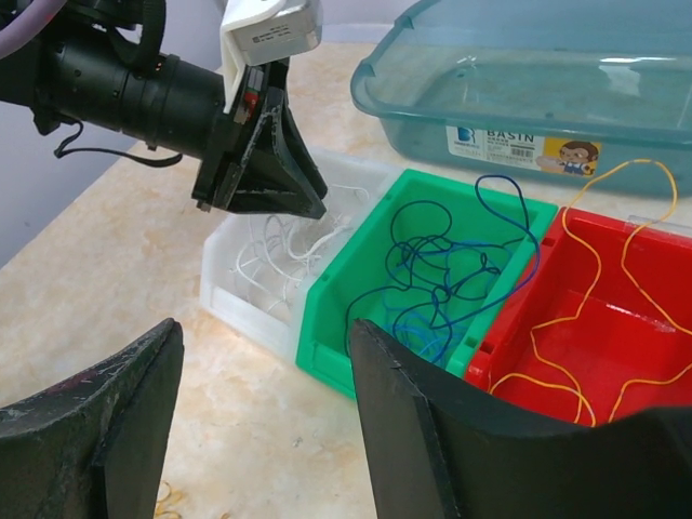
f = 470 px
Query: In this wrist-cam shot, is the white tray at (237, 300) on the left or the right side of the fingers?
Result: Left.
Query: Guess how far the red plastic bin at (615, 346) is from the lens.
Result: 0.321 metres.
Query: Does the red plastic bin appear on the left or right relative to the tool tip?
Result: Right.
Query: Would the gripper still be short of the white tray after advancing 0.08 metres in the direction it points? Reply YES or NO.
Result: YES.
